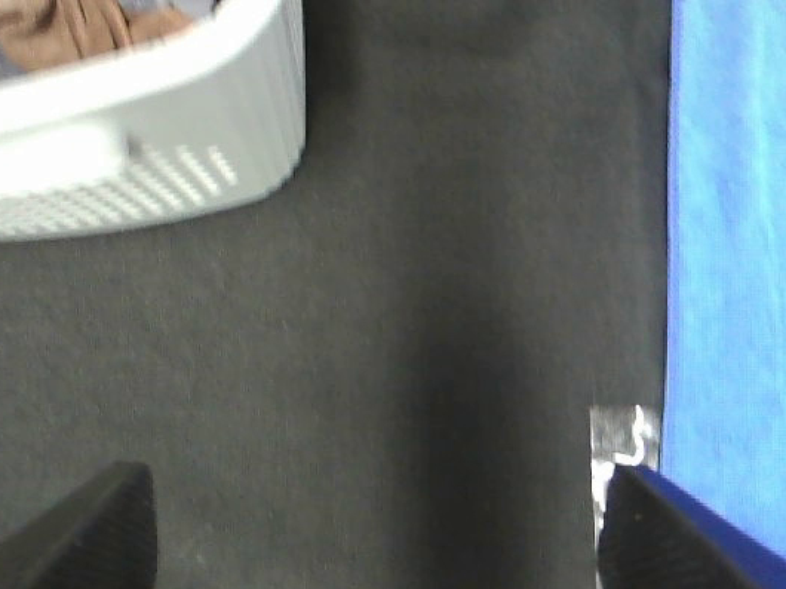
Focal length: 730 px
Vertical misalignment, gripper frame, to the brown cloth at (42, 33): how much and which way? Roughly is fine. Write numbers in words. up three inches
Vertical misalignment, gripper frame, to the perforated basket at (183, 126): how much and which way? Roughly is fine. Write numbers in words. up two inches
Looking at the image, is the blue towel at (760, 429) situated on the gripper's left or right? right
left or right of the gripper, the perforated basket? left
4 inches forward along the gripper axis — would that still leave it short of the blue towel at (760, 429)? yep
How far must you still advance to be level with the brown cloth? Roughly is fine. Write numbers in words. eleven inches
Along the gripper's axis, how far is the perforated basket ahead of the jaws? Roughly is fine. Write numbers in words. seven inches
